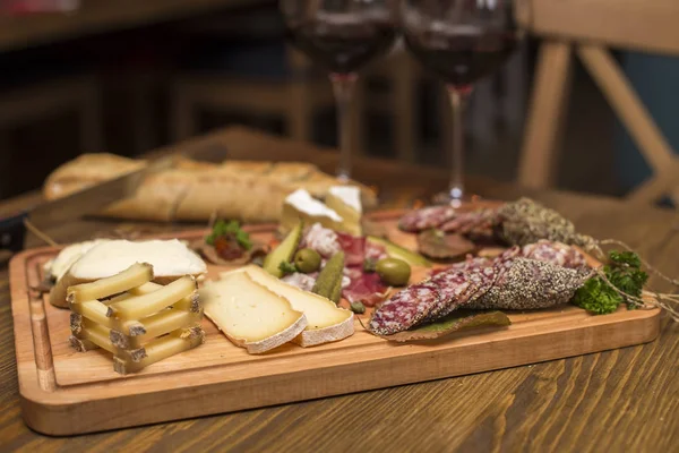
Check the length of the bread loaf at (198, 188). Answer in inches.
11.7 inches
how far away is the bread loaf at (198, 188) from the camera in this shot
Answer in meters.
1.271 meters
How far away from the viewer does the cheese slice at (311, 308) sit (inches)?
39.3 inches
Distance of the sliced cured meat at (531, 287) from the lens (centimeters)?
99.3 centimeters
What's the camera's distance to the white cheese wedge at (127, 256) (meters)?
1.008 meters
